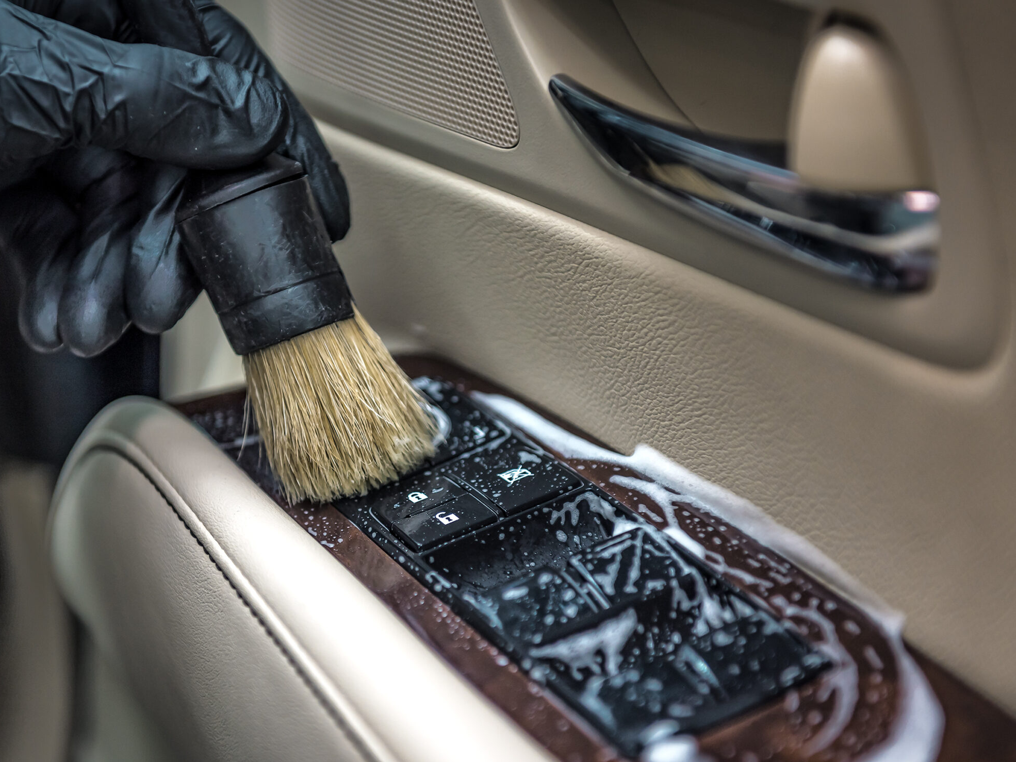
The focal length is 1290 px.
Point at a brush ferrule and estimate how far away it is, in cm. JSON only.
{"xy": [263, 253], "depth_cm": 31.1}
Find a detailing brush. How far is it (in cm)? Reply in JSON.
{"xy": [300, 335], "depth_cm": 32.2}
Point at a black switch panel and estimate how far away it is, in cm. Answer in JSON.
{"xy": [581, 586], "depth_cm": 29.2}
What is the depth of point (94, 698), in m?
0.425
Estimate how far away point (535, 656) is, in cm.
27.7
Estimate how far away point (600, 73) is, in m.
0.318
